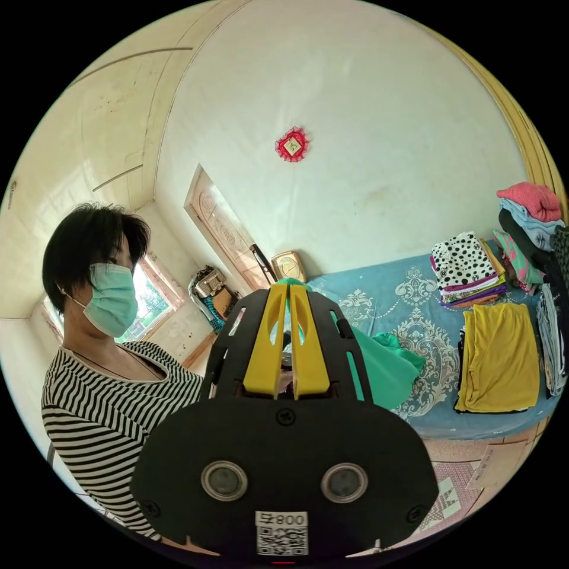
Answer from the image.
Pixel (357, 299) and pixel (197, 184): which one is nearer to the camera?
pixel (357, 299)
Looking at this photo, what's the depth of pixel (363, 198), in feet? Leave out the unit.
3.9
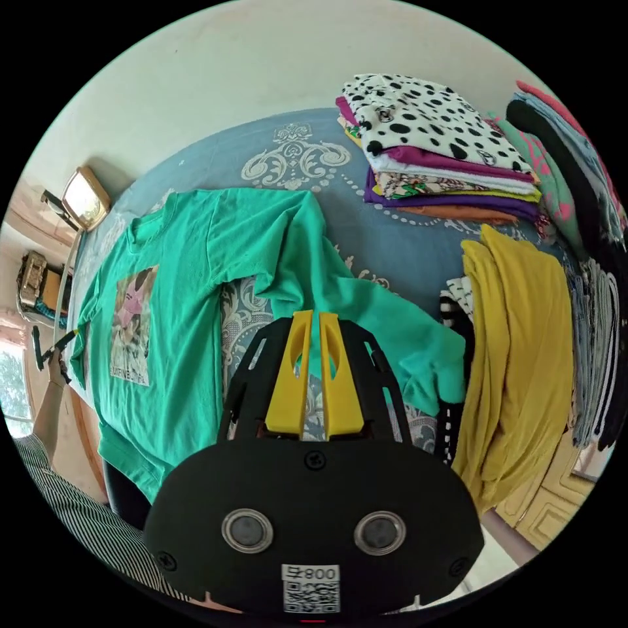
Pixel (186, 349) and pixel (203, 235): which one is nearer to the camera?
pixel (186, 349)
Looking at this photo, what's the depth of pixel (203, 240), in feet? Leave out the unit.
1.2
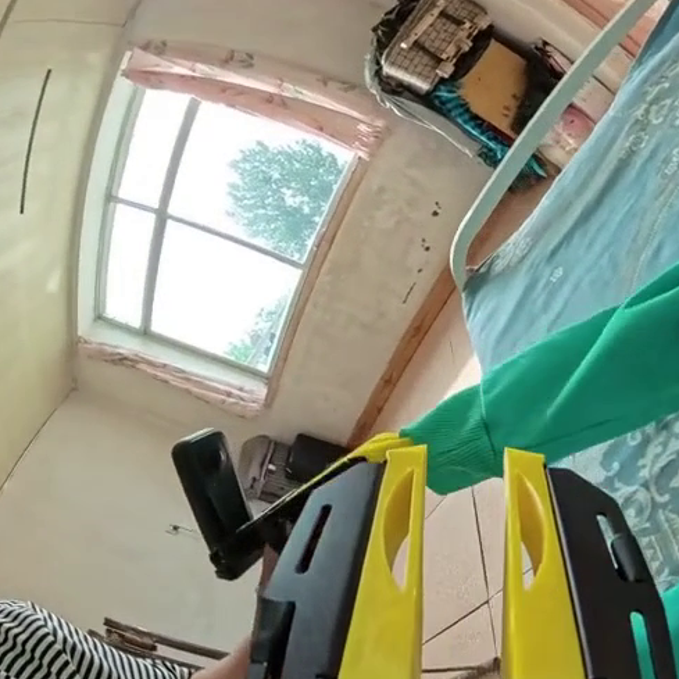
Pixel (332, 129) and pixel (271, 404): which one is nearer to the camera?
pixel (332, 129)
Looking at this photo, what's the depth of pixel (214, 204), in feet? Leave out the unit.
13.6
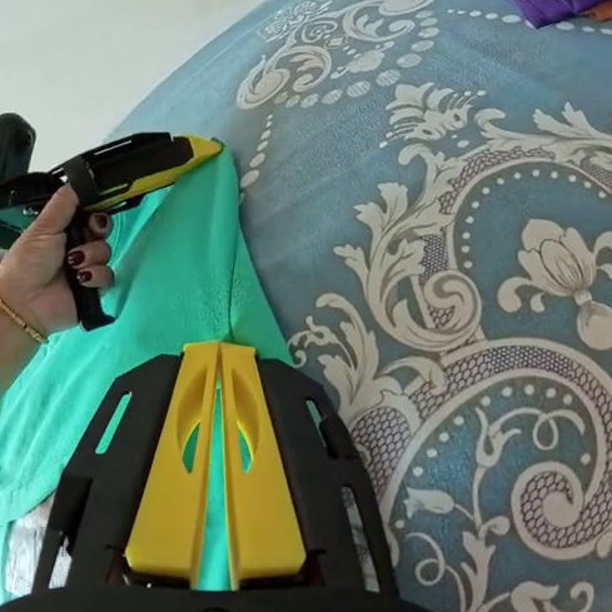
Pixel (318, 51) and pixel (463, 479): which one is nearer to the camera?
pixel (463, 479)
Looking at this photo, what's the depth of pixel (269, 123), in feet? Leave out the unit.
1.2
